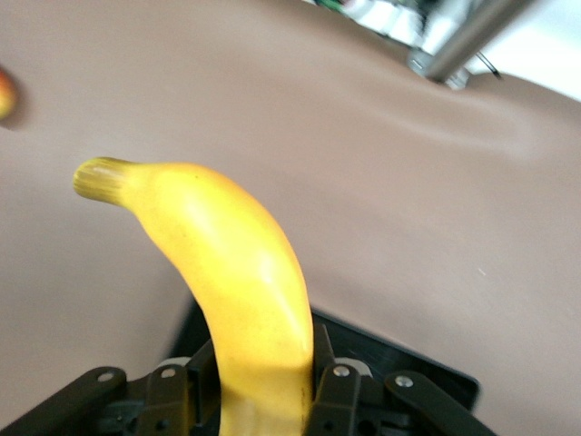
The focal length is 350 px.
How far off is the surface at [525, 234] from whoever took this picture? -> In this image, the depth of the surface at [525, 234] is roughly 47.9 cm.
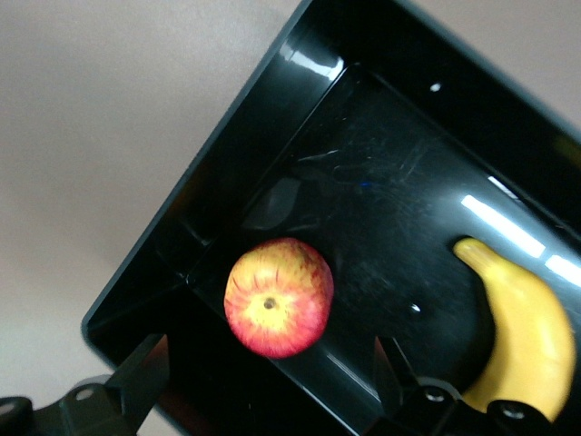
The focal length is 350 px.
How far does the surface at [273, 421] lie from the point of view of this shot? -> The distance between the lens and the surface at [273, 421] is 24.4 cm.
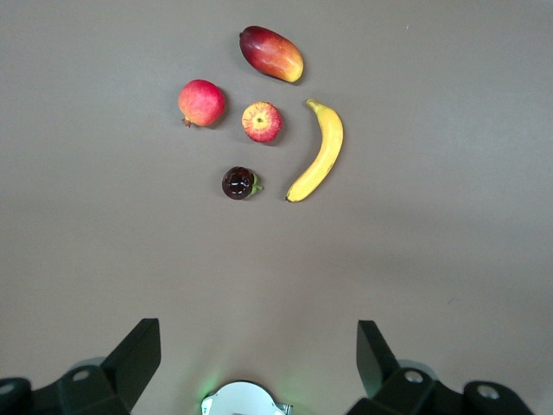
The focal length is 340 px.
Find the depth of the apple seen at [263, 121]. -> The distance from the camera to the apple seen at [263, 121] is 57.2 cm.
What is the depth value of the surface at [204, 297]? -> The surface at [204, 297] is at a depth of 70.8 cm.
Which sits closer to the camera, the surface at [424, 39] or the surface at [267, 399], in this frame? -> Measured from the camera, the closer of the surface at [424, 39] and the surface at [267, 399] is the surface at [424, 39].
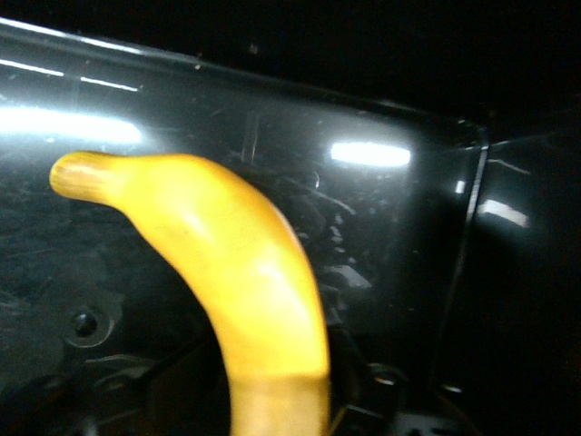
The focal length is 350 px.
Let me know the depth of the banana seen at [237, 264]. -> The range from the camera to the banana seen at [237, 264] is 10.6 cm.
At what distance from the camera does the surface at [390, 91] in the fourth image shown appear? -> The distance between the camera and the surface at [390, 91] in the fourth image shown comes out to 13.4 cm.
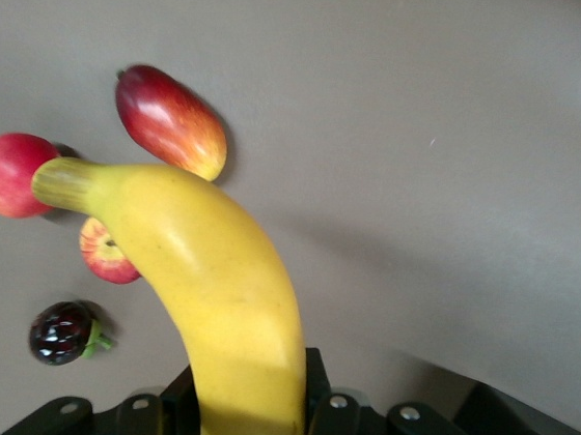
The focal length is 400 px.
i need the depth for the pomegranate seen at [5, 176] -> The z-distance from the camera to the pomegranate seen at [5, 176] is 33.5 cm.
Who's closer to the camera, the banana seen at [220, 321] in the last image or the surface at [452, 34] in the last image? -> Of the banana seen at [220, 321] in the last image and the surface at [452, 34] in the last image, the camera is closer to the banana seen at [220, 321] in the last image.
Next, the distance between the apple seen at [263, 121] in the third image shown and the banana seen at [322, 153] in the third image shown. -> Going straight from the apple seen at [263, 121] in the third image shown to the banana seen at [322, 153] in the third image shown covers 11.8 cm.
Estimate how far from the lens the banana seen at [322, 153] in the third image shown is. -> The distance from the camera to the banana seen at [322, 153] in the third image shown is 59.5 cm.
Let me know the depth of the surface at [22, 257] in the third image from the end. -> The surface at [22, 257] in the third image from the end is at a depth of 71.7 cm.
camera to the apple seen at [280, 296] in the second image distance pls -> By my estimate, the apple seen at [280, 296] in the second image is 20.4 cm from the camera.
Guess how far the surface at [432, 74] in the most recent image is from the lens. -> From where the picture was taken, the surface at [432, 74] in the most recent image is about 37.8 cm away.
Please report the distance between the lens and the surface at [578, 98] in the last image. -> The surface at [578, 98] in the last image appears at a camera distance of 37.4 cm.
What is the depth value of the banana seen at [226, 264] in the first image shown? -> Seen from the camera, the banana seen at [226, 264] in the first image shown lies at a depth of 10.6 cm.
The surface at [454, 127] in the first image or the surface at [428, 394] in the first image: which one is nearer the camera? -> The surface at [454, 127] in the first image and the surface at [428, 394] in the first image differ in depth, and the closer of them is the surface at [428, 394] in the first image.
